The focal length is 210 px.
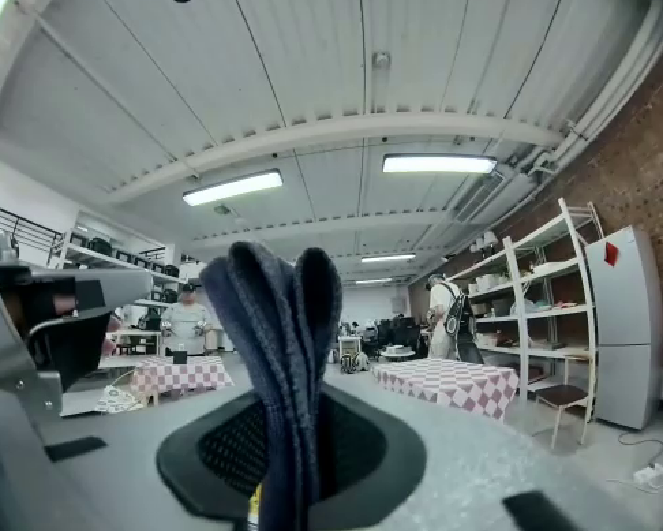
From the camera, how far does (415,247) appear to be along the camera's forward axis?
4933 millimetres

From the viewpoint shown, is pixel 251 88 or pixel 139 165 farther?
pixel 139 165

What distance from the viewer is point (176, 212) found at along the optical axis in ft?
8.670

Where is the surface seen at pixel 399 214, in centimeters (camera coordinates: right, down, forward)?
(118.4, -87.4, 355.7)

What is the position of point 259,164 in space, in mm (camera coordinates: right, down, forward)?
(-781, -1167, 2125)

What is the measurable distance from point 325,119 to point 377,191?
1.432 m

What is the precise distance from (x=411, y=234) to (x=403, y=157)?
2821 millimetres

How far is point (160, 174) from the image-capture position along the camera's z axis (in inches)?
68.44

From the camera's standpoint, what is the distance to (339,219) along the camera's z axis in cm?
358.1

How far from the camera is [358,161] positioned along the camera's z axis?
2302 millimetres

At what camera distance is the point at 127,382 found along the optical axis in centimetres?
111.6

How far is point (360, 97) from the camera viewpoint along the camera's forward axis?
4.969ft

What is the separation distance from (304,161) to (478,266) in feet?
9.671

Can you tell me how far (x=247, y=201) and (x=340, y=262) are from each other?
2938mm

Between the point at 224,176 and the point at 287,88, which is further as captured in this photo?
the point at 224,176

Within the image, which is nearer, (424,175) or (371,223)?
(424,175)

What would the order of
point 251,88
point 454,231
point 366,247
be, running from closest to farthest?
point 251,88 → point 454,231 → point 366,247

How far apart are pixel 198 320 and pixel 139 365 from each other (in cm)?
86.0

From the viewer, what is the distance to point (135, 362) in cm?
166.5

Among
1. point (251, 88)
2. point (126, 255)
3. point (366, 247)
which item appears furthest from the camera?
point (366, 247)

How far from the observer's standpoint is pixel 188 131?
1474 mm

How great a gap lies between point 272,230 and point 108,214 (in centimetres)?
279.1

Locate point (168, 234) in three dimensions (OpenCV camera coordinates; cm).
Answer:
(-306.1, -64.5, 314.3)
